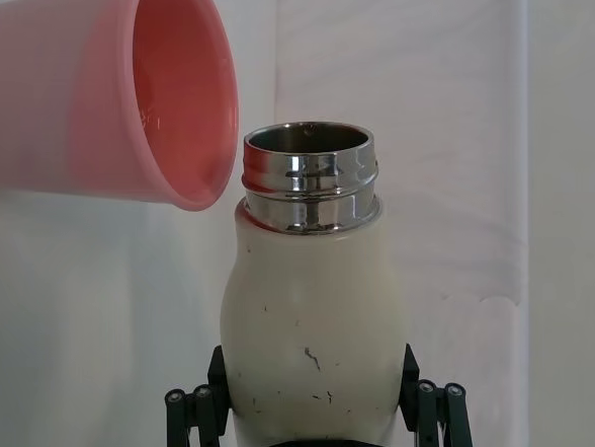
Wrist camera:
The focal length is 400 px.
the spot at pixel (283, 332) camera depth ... 125 millimetres
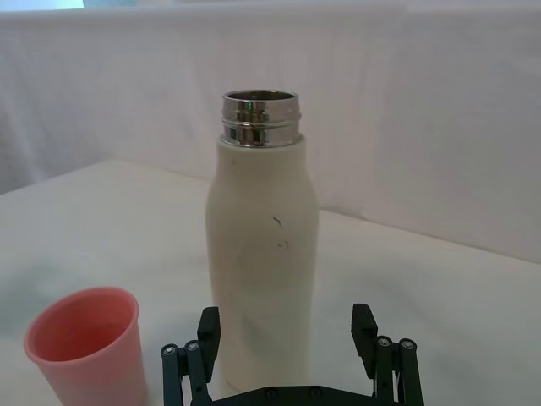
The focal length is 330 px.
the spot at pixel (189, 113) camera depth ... 578 millimetres
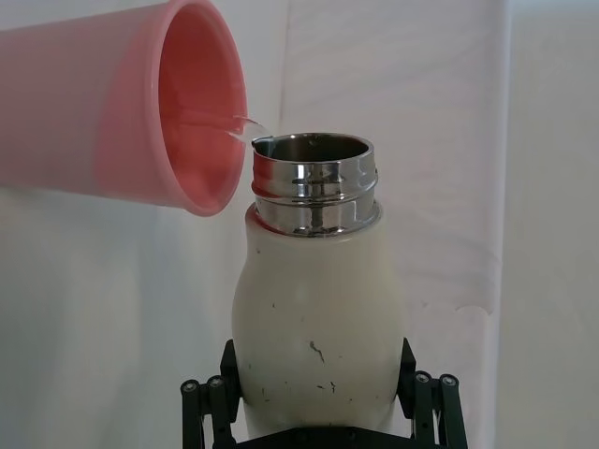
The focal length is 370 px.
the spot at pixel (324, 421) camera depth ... 138 millimetres
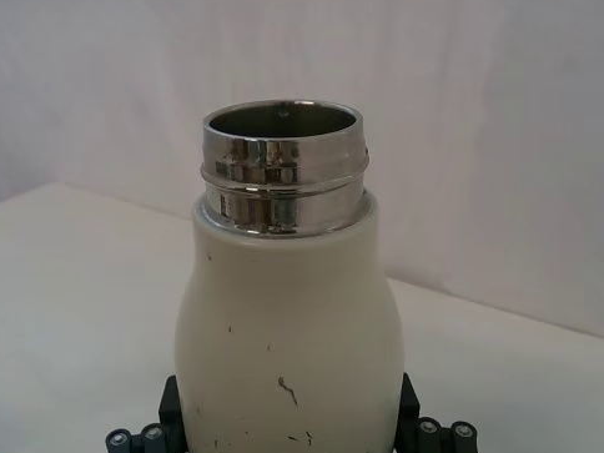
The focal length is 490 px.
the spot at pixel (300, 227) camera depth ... 116 millimetres
